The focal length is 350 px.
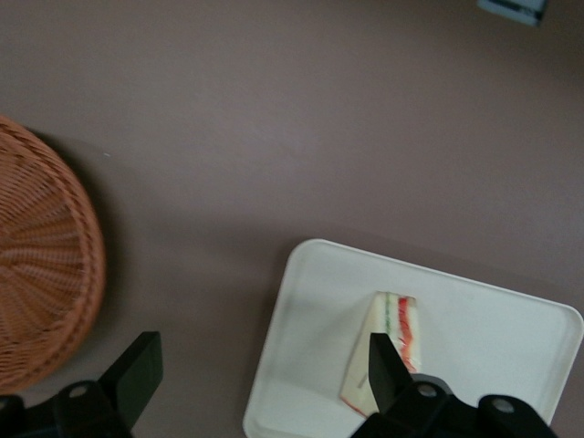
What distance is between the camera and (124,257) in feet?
1.305

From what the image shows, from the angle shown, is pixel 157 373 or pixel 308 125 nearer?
pixel 157 373

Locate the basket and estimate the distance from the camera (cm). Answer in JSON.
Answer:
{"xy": [36, 265], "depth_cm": 37.7}

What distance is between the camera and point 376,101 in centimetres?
39.4

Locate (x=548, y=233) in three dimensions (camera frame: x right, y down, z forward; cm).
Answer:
(30.6, 1.1, 42.2)

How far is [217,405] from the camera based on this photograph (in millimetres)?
426

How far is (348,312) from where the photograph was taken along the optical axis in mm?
419

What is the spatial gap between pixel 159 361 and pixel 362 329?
1.035 feet

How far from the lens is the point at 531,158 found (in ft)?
1.347

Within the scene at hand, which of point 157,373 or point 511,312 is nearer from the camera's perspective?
point 157,373

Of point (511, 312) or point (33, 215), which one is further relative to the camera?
point (511, 312)

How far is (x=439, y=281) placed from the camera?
42.1 centimetres

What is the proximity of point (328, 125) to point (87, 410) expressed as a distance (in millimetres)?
352

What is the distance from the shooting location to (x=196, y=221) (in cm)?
39.9

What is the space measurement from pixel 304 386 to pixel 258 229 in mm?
199

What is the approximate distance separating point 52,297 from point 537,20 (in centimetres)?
61.7

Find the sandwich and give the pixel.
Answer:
[365, 359]

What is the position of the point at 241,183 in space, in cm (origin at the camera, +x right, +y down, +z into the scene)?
(-6.0, -4.5, 39.7)

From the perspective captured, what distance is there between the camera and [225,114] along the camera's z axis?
15.25 inches
